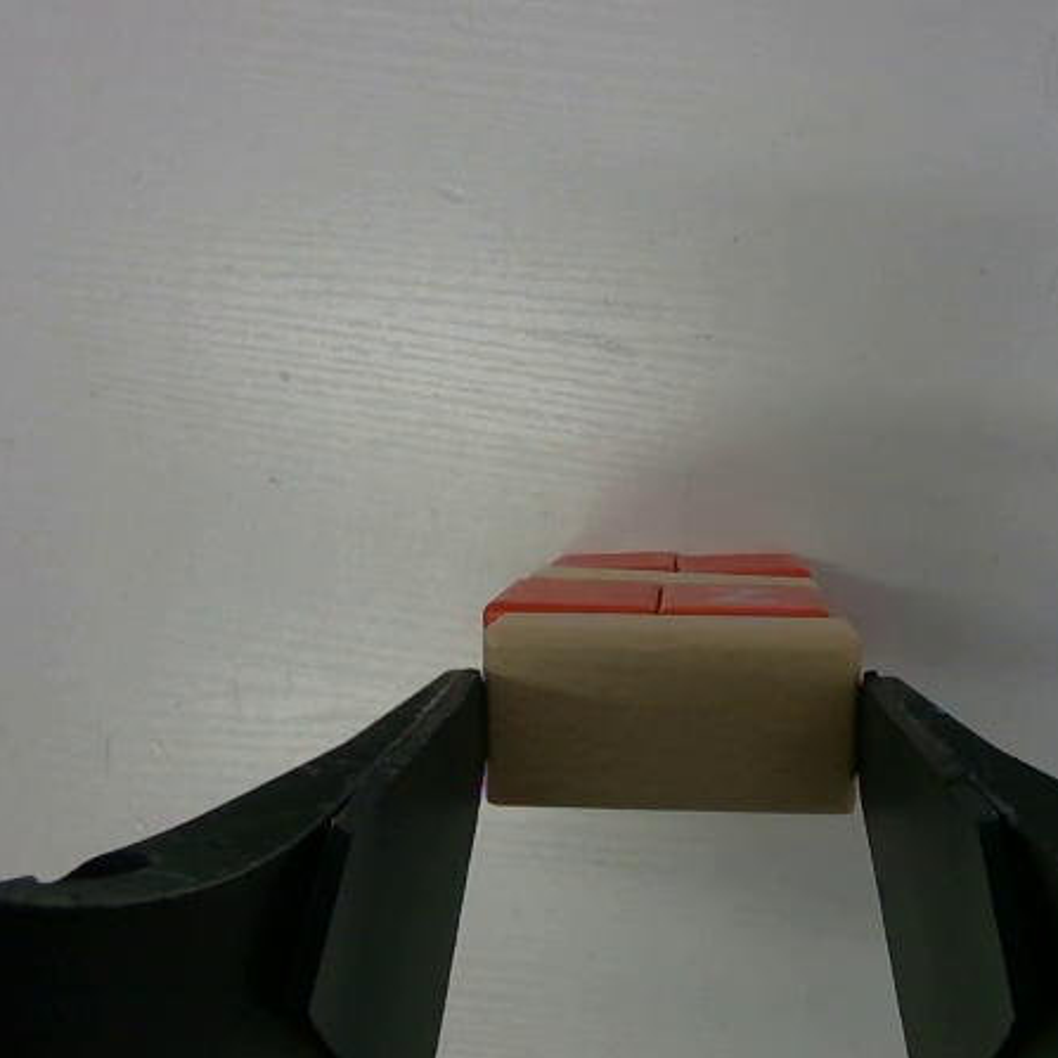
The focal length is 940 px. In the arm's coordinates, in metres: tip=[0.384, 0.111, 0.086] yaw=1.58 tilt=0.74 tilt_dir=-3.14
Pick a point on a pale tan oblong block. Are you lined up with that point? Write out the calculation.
Pale tan oblong block: pixel (616, 711)
Where the gripper would land, going straight down: (668, 694)
Offset right in the image ~ -0.008 m
Offset up in the image ~ -0.001 m
Image right, in the arm's axes = (cos(yaw), sin(yaw)) = (cos(1.58), sin(1.58)) = (-0.009, 1.000)
Image up, in the arm's axes = (-sin(yaw), cos(yaw)) = (-1.000, -0.009)
Move = offset right * image right + offset up * image up = -0.008 * (-0.009, 1.000) + (-0.001) * (-1.000, -0.009) = (0.001, -0.008) m
New position = tip + move = (0.384, 0.111) + (0.001, -0.008) = (0.385, 0.103) m
Length of the move = sqrt(0.001**2 + (-0.008)**2) = 0.008 m
Lined up (within 0.02 m)? 0.008 < 0.02, so yes
